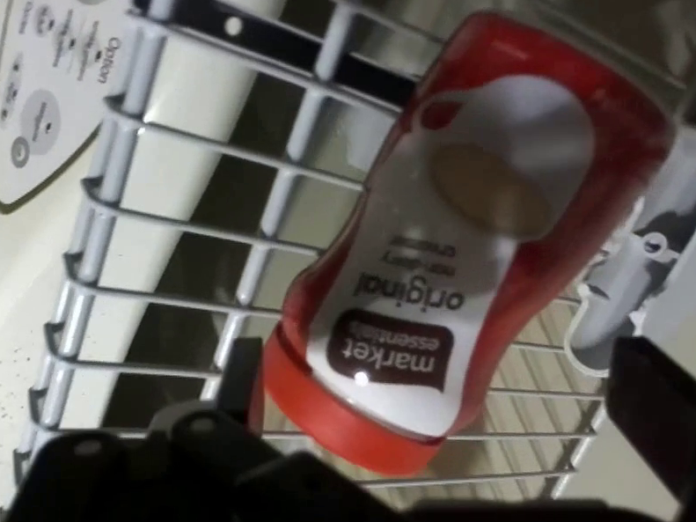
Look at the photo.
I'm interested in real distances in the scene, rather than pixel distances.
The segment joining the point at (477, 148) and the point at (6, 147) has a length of 32.2 centimeters.
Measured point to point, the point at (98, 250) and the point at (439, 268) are 9.5 centimeters apart.
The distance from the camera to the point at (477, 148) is 15.9 centimeters.
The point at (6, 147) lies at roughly 37.6 centimeters from the camera.
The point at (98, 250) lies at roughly 18.0 centimeters from the camera.
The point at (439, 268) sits 16.3 centimeters from the camera.
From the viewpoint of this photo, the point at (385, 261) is 16.8 centimeters away.
